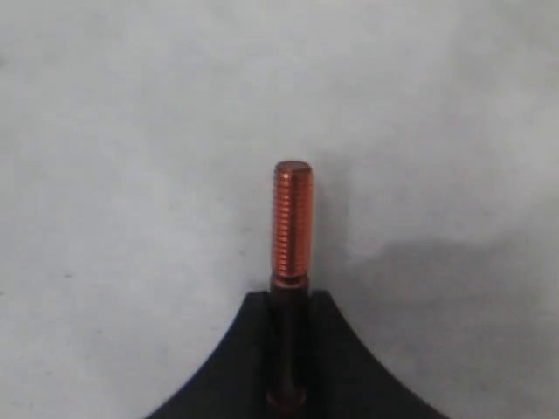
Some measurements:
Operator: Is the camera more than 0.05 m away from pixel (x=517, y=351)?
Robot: Yes
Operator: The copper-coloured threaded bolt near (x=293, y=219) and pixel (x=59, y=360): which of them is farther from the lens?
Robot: Pixel (x=59, y=360)
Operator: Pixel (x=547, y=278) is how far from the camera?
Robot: 0.109 m
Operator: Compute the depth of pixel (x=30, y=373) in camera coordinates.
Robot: 0.161 m
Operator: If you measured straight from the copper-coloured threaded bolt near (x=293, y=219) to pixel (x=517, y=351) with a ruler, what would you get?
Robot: 0.075 m
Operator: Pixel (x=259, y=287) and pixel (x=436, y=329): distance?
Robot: 0.052 m
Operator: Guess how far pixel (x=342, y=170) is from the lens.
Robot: 0.112 m
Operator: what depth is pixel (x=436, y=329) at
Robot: 0.122 m
